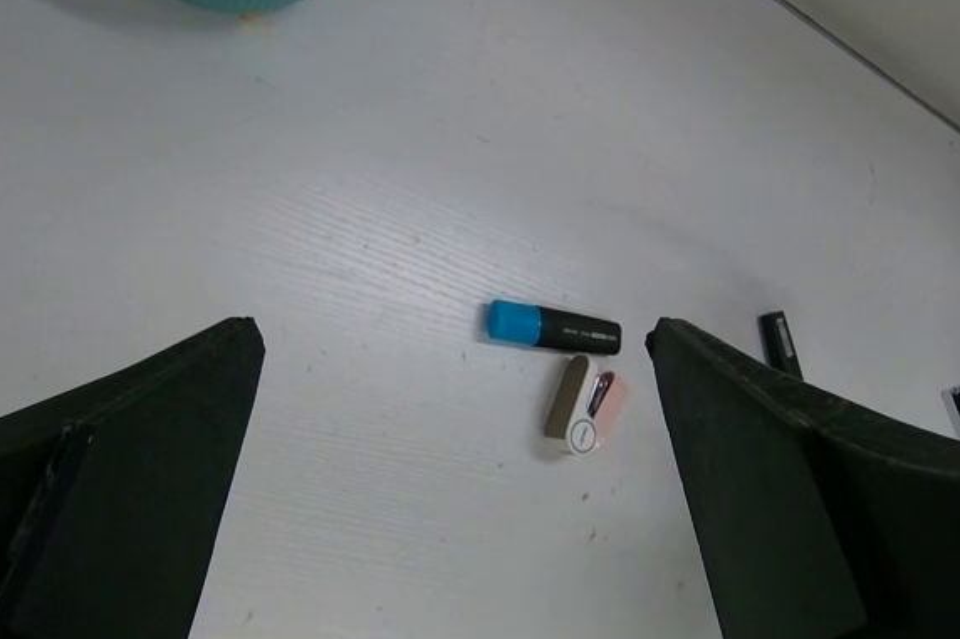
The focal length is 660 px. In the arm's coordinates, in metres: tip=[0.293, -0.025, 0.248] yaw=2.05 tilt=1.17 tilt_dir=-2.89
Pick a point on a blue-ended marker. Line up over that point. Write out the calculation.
Blue-ended marker: at (522, 324)
Where the gripper would land: (261, 375)
Error right in the picture ≈ 0.158 m
Error up in the picture ≈ 0.034 m
Picture right, in the arm's axes = (cos(yaw), sin(yaw)) = (cos(2.05), sin(2.05)) = (-0.461, 0.887)
Picture up, in the arm's axes = (-sin(yaw), cos(yaw)) = (-0.887, -0.461)
Move = error right × picture right + error up × picture up = 0.158 × (-0.461, 0.887) + 0.034 × (-0.887, -0.461) = (-0.103, 0.124) m
Goal = tip + move = (0.293, -0.025) + (-0.103, 0.124) = (0.190, 0.099) m
Length of the move = √((-0.103)² + 0.124²) = 0.161 m
Already lined up (within 0.02 m)? 0.161 ≥ 0.02, so no
